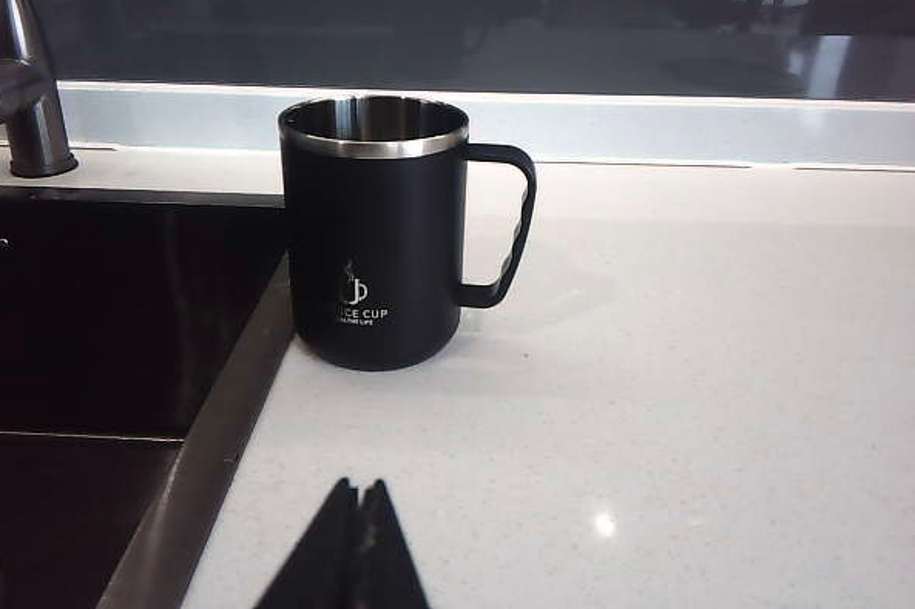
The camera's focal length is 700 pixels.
the mug offset from the fingertips along pointing direction (cm):
17.1
